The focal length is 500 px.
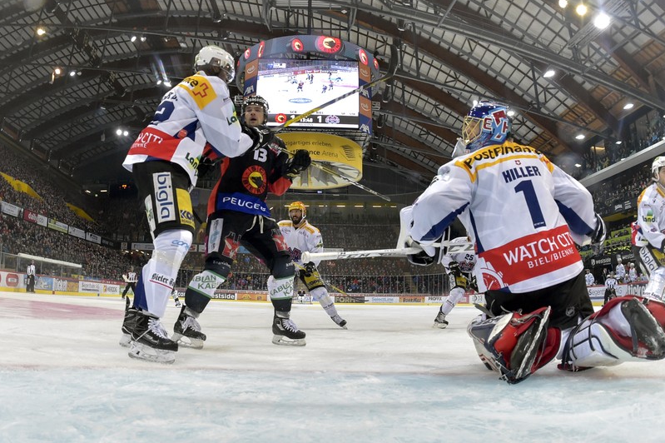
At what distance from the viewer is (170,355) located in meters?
2.50

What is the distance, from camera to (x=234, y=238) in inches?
147

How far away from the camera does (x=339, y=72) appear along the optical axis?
1406 cm

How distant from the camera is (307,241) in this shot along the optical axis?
258 inches

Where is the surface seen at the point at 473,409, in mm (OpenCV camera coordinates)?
(434, 576, 1529)

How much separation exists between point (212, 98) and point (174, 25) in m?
21.6

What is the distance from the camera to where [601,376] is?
2059 mm

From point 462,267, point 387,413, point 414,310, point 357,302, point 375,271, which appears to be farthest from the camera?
point 375,271

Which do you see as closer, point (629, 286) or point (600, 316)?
point (600, 316)

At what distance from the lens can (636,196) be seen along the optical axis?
1988cm

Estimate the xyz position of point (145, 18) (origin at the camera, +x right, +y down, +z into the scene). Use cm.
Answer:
(-840, -910, 2238)

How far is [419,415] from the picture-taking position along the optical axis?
1.45 m

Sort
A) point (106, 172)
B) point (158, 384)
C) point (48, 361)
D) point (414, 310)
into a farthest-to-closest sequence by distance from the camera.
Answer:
1. point (106, 172)
2. point (414, 310)
3. point (48, 361)
4. point (158, 384)

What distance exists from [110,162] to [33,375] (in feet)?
131

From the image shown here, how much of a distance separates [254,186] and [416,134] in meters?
27.8

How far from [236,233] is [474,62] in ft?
64.3

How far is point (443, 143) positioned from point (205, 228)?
27.5 metres

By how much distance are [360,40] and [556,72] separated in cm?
896

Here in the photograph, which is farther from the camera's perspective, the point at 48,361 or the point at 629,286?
the point at 629,286

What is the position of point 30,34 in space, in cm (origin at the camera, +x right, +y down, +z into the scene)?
(-1366, -845, 2260)

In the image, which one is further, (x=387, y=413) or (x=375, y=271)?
(x=375, y=271)

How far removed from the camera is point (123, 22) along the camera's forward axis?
881 inches

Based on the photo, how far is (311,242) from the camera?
6575mm
